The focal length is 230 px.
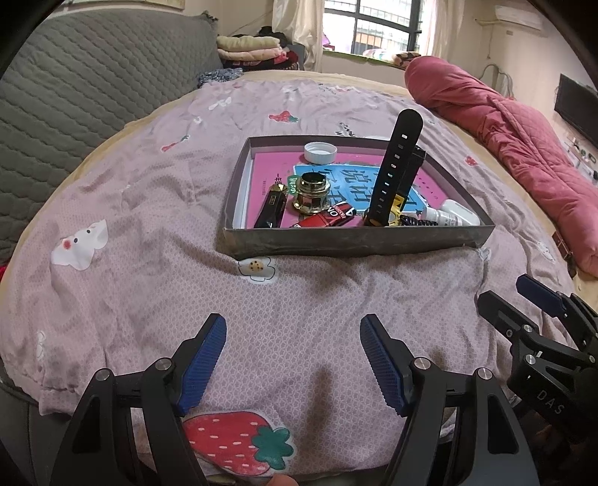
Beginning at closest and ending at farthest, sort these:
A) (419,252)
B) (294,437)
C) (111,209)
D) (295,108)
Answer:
(294,437) < (419,252) < (111,209) < (295,108)

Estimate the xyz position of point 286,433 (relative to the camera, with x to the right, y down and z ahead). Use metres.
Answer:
(-0.006, 0.116, 0.119)

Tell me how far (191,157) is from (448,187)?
40.8cm

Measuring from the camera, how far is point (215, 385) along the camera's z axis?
130mm

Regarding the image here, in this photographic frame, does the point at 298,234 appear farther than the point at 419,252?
No

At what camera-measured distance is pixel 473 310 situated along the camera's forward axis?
17.9 cm

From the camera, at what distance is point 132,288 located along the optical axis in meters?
0.175

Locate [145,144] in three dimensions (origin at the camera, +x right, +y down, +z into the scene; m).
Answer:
(-0.320, -0.238, 0.373)

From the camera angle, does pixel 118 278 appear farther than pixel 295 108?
No

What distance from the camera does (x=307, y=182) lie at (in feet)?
0.731

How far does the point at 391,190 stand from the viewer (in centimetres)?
15.3

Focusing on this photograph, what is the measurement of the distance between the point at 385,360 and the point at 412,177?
20.3 cm

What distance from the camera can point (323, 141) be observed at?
34.3cm

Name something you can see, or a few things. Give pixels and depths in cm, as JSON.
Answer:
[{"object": "lilac strawberry-print quilt", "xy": [150, 209], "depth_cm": 23.7}]

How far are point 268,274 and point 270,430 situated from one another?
0.411 ft

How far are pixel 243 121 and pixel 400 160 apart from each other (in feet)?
1.458

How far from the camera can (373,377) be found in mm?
140

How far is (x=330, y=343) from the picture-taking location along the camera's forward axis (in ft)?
0.518
